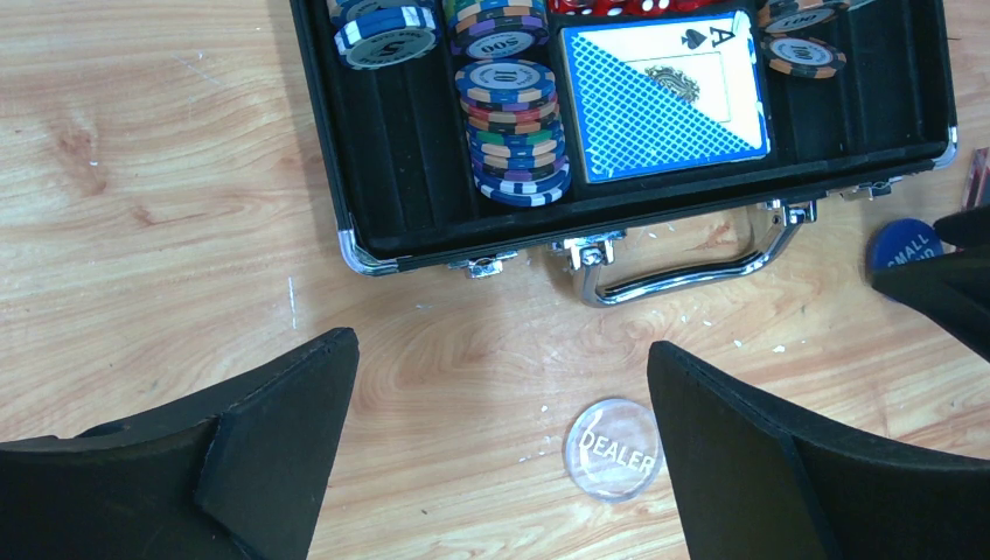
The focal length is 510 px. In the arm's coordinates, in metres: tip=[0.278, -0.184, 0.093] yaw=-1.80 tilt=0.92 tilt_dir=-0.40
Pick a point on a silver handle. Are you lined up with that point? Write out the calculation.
Silver handle: pixel (602, 296)
Spot straight below the gripper: (463, 330)
Error right in the picture: about 0.063 m
Error up in the picture: about 0.017 m
Picture right, in the arm's axes = (cos(yaw), sin(yaw)) = (cos(-1.80), sin(-1.80)) = (-0.227, -0.974)
Picture up, in the arm's axes = (-sin(yaw), cos(yaw)) = (0.974, -0.227)
Move = error right * picture right + error up * picture up = 0.063 * (-0.227, -0.974) + 0.017 * (0.974, -0.227) = (0.002, -0.065) m
New position = tip + move = (0.278, -0.184) + (0.002, -0.065) = (0.280, -0.249) m
Length of the move = sqrt(0.002^2 + (-0.065)^2) = 0.065 m
Lined up (within 0.02 m)? 0.065 >= 0.02, so no
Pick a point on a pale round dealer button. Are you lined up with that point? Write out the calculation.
Pale round dealer button: pixel (613, 452)
Spot straight below the gripper: (463, 330)
Error right in the picture: about 0.075 m
Error up in the picture: about -0.059 m
Picture right, in the arm's axes = (cos(yaw), sin(yaw)) = (cos(-1.80), sin(-1.80)) = (-0.227, -0.974)
Picture up, in the arm's axes = (-sin(yaw), cos(yaw)) = (0.974, -0.227)
Move = error right * picture right + error up * picture up = 0.075 * (-0.227, -0.974) + (-0.059) * (0.974, -0.227) = (-0.074, -0.060) m
New position = tip + move = (0.278, -0.184) + (-0.074, -0.060) = (0.204, -0.244) m
Length of the move = sqrt((-0.074)^2 + (-0.060)^2) = 0.095 m
Lined up (within 0.02 m)? 0.095 >= 0.02, so no
